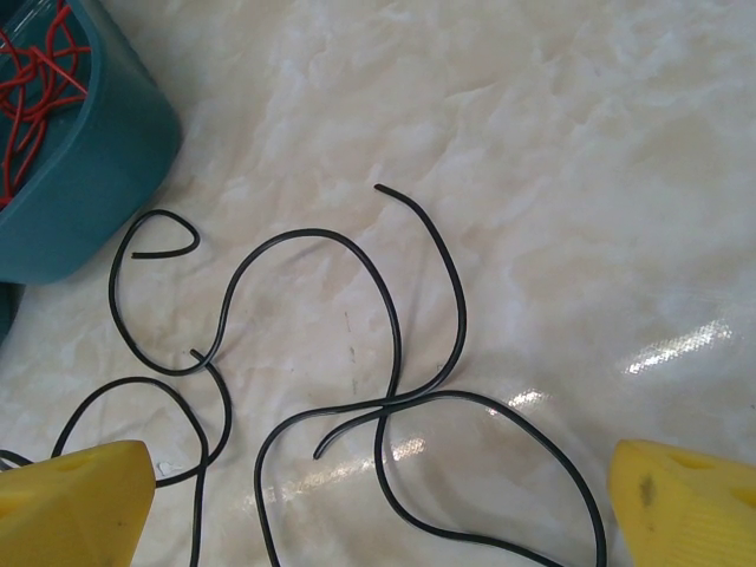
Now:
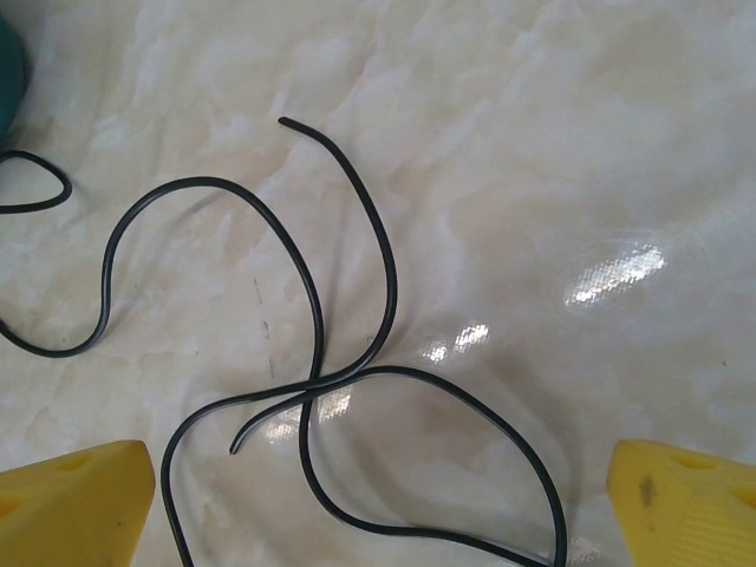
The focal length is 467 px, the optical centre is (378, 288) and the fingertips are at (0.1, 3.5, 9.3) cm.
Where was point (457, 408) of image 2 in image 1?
[512, 430]
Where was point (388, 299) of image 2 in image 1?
[458, 333]
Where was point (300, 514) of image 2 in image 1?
[369, 515]
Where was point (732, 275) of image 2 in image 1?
out of view
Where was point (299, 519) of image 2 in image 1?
[368, 519]
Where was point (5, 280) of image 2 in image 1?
[141, 301]
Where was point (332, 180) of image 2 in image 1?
[415, 235]
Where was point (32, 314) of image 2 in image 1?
[160, 330]
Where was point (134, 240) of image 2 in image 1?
[250, 276]
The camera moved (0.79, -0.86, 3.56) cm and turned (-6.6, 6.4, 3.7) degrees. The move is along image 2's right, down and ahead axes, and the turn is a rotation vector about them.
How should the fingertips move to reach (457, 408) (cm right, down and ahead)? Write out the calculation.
Same point in image 1: (512, 430)
Lens distortion: small
Corrected for the turn = (512, 430) rotated by (6.6, -6.4, -3.7) degrees = (461, 363)
Shift in y = 363 - 408 = -45 px
Pixels from centre = 363 - 288 = 75 px
Depth = (focal length * move down - pixels from centre * move ahead) / shift = (467 * (-0.86) - 75 * 3.56) / (-45) = (-401.62 - 267) / (-45) = -668.62 / (-45) = 14.9 cm
Right of the camera = (x - centre x) * depth / focal length = (457 - 378) * 14.9 / 467 = 2.5 cm
Down from the camera = (y - centre y) * depth / focal length = (408 - 288) * 14.9 / 467 = 3.8 cm
Offset = (right, down, depth) - fingertips = (2.5, 3.8, 14.9) - (0.1, 3.5, 9.3) = (2.4, 0.3, 5.6) cm
Is that point where the fingertips would close? no
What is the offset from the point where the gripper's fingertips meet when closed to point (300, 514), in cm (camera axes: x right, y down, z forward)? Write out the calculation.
Same point in image 1: (369, 515)
Lens distortion: small
Corrected for the turn = (369, 515) rotated by (6.6, -6.4, -3.7) degrees = (331, 455)
Shift in y = 455 - 514 = -59 px
Pixels from centre = 455 - 288 = 167 px
Depth = (focal length * move down - pixels from centre * move ahead) / shift = (467 * (-0.86) - 167 * 3.56) / (-59) = (-401.62 - 594.52) / (-59) = -996.14 / (-59) = 16.9 cm
Right of the camera = (x - centre x) * depth / focal length = (300 - 378) * 16.9 / 467 = -2.8 cm
Down from the camera = (y - centre y) * depth / focal length = (514 - 288) * 16.9 / 467 = 8.2 cm
Offset = (right, down, depth) - fingertips = (-2.8, 8.2, 16.9) - (0.1, 3.5, 9.3) = (-2.9, 4.7, 7.6) cm
Is that point where the fingertips would close? no
